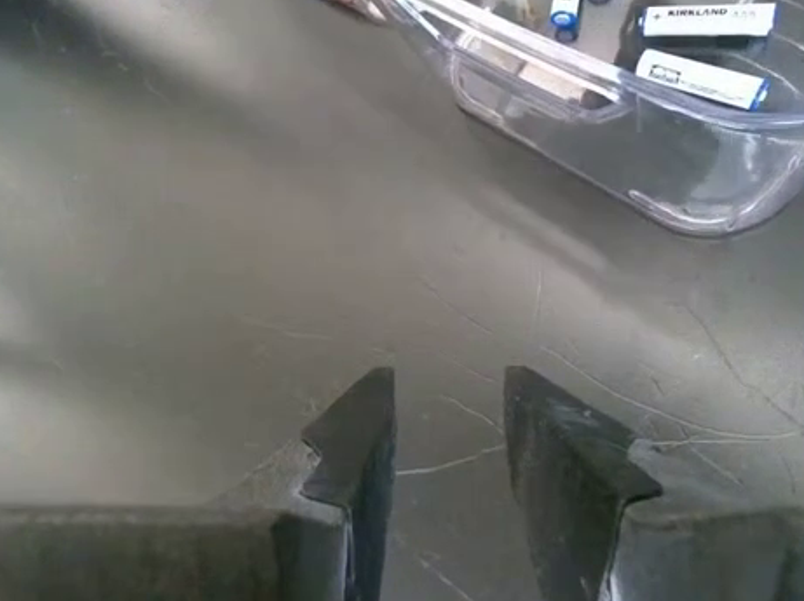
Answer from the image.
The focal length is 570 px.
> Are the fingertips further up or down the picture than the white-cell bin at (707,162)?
down
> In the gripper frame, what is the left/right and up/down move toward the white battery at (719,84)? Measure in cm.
10.5 centimetres right and 5.6 centimetres up
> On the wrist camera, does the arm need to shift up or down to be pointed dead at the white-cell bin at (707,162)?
up
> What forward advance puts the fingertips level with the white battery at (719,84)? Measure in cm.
11.9 centimetres
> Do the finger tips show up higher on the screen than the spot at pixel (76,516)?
yes
